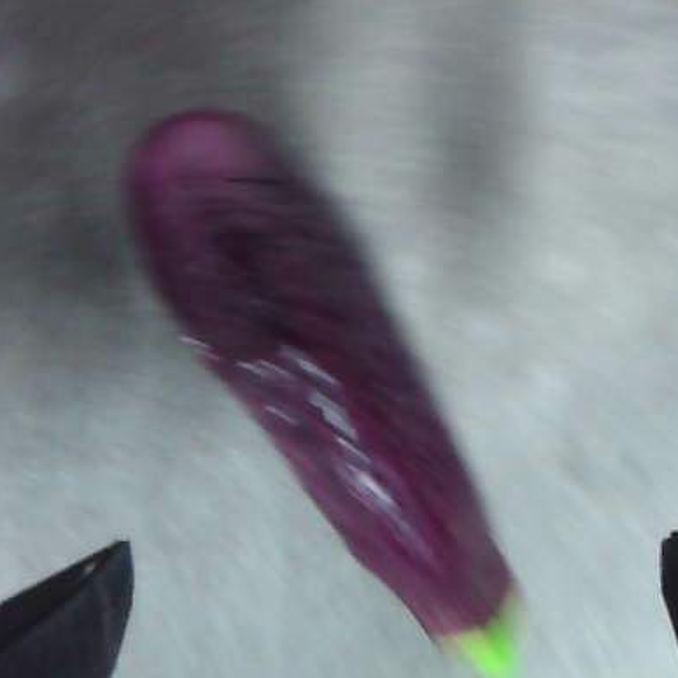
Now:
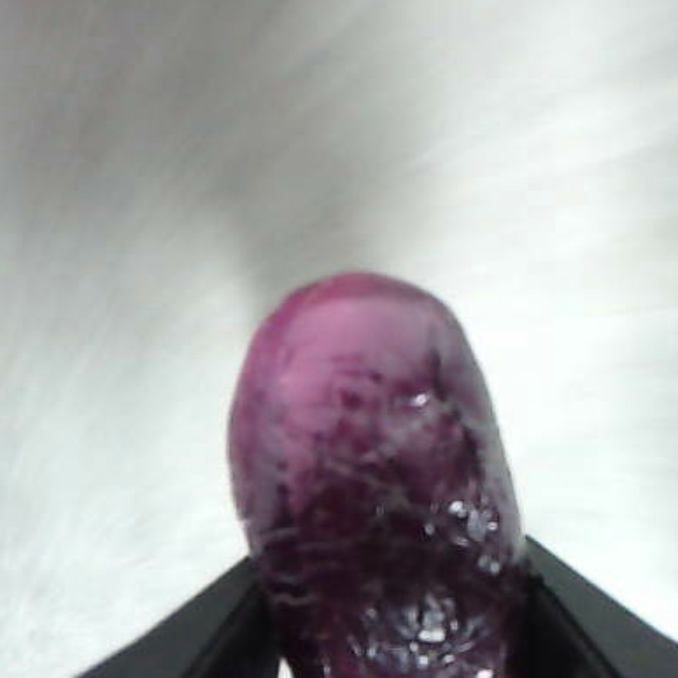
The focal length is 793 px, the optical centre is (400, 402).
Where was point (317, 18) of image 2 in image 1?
out of view
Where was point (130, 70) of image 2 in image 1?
out of view
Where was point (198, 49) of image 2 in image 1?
out of view
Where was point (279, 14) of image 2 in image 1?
out of view
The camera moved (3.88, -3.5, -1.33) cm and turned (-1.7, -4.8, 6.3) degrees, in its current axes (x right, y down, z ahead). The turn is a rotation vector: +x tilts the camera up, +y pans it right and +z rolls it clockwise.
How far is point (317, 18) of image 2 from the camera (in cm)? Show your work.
Same point in image 1: out of view, so can't triangulate
Depth by eye ~ 22.0 cm
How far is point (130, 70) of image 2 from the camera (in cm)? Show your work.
Same point in image 1: out of view, so can't triangulate
Depth by eye ~ 20.6 cm
